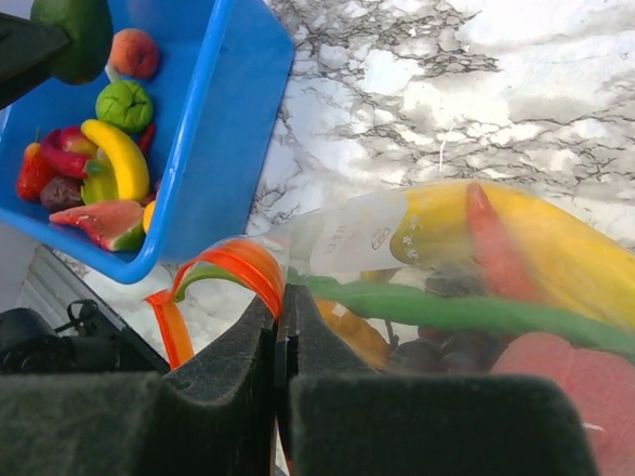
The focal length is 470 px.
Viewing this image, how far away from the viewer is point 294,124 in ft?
1.543

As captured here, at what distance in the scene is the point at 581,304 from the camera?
0.888 ft

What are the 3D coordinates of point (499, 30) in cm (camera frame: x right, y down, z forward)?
(14.2, -16.2, 36.7)

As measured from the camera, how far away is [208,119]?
0.386 m

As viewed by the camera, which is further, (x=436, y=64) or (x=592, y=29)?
(x=436, y=64)

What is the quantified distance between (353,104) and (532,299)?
244 millimetres

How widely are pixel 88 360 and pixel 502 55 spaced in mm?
509

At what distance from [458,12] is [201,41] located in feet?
1.051

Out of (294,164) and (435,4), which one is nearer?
(435,4)

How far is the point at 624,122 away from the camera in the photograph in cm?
30.8

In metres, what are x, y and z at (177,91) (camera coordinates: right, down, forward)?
(-0.177, -0.186, 0.588)

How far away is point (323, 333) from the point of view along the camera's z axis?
0.328 ft

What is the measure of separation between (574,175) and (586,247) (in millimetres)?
58

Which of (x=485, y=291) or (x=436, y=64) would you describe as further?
(x=436, y=64)

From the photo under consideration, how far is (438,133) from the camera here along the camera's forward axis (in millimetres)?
381

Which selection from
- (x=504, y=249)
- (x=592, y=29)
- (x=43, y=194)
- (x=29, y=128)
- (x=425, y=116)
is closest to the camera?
(x=504, y=249)

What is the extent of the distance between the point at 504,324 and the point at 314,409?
251 mm

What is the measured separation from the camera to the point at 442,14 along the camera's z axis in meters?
0.398

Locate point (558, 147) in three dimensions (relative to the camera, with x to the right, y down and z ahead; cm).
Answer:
(16.8, -6.3, 32.8)

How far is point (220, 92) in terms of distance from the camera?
39.2 cm

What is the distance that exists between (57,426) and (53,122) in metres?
0.703

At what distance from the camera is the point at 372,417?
0.032 metres

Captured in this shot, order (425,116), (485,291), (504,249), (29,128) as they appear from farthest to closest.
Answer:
(29,128) > (425,116) > (504,249) > (485,291)
